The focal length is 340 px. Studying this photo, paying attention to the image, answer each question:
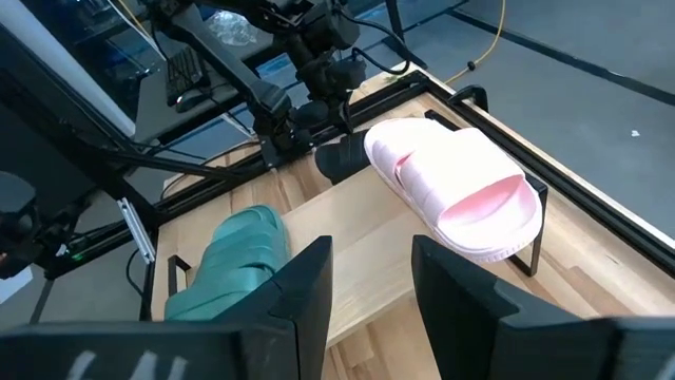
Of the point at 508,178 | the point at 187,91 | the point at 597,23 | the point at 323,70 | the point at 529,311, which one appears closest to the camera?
the point at 529,311

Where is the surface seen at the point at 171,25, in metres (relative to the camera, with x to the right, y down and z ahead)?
(-0.320, -0.306, 0.629)

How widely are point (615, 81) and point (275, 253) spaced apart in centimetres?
236.6

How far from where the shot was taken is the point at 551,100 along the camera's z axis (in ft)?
6.590

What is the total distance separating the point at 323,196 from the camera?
0.491 m

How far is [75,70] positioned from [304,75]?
329.0cm

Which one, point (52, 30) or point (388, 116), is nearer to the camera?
point (388, 116)

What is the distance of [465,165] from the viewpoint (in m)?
0.318

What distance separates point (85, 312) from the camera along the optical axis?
2056 mm

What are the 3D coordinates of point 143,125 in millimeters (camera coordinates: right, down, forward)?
(-686, -226, 1164)

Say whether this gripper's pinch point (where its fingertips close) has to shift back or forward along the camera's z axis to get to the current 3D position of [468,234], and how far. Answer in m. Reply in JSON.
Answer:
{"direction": "forward", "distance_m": 0.185}

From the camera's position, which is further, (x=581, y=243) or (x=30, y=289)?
(x=30, y=289)

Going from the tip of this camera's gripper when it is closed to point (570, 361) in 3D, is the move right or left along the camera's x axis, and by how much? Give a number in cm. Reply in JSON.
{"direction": "right", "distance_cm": 1.8}

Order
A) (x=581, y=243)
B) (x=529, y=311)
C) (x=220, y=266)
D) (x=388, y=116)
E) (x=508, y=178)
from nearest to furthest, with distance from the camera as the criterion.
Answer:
(x=529, y=311) → (x=508, y=178) → (x=220, y=266) → (x=581, y=243) → (x=388, y=116)

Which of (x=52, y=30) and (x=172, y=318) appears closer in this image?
(x=172, y=318)

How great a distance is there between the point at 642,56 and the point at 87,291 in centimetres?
372.3

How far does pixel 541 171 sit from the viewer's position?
0.566 meters

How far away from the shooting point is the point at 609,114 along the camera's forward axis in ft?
5.893

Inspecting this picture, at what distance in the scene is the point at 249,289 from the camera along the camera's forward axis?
11.84 inches

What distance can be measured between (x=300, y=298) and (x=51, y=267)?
1.010 metres

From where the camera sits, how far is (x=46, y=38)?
2701mm

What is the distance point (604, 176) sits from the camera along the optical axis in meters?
1.558

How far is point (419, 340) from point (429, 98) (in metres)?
0.562

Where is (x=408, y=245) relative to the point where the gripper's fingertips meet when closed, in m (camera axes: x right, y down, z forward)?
(0.061, 0.042, 0.276)

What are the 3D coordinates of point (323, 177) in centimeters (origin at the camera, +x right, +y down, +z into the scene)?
(-4.6, -2.9, 74.6)

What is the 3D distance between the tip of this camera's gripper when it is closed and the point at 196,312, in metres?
0.253

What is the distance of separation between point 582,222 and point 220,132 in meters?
2.836
